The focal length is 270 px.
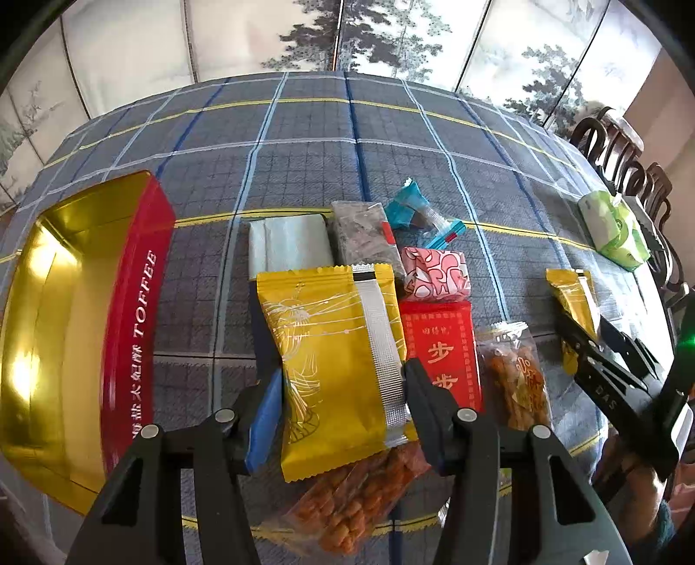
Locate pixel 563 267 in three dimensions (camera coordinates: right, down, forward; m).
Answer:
(0.233, -0.031, 0.217)

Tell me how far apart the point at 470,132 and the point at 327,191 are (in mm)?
263

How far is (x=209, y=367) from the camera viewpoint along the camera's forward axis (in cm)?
14.4

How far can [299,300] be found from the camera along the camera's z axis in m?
0.126

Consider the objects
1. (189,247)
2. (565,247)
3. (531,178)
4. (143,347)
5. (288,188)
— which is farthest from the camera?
(531,178)

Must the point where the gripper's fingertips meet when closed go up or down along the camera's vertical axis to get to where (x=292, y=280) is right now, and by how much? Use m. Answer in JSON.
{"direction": "up", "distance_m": 0.042}

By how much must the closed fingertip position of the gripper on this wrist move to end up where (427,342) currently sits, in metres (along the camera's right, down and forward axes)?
(0.049, -0.007, 0.023)

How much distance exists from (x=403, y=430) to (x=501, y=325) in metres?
0.118

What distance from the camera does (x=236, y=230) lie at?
0.186 m

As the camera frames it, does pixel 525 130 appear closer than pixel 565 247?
No

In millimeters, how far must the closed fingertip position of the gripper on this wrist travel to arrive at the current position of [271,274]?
60

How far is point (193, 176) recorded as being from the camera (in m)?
0.207

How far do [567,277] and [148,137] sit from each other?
51.3cm

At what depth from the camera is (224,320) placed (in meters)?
0.157

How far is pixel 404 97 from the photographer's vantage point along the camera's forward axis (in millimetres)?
326

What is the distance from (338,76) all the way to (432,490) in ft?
1.762

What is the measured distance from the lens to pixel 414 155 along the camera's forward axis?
0.251 metres

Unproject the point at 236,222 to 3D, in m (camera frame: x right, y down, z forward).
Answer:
(-0.085, -0.056, 0.189)

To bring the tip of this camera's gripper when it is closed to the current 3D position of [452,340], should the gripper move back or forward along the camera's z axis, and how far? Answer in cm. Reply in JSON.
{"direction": "forward", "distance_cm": 2.4}

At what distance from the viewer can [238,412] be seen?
0.075 metres

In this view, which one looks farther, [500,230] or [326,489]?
[500,230]

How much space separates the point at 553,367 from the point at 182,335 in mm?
282

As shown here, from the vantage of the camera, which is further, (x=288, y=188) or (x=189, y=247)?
(x=288, y=188)

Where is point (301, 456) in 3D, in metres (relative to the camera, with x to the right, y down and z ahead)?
(-0.019, 0.067, 0.096)

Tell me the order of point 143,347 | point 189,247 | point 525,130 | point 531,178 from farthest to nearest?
point 525,130, point 531,178, point 189,247, point 143,347

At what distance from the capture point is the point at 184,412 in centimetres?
12.9
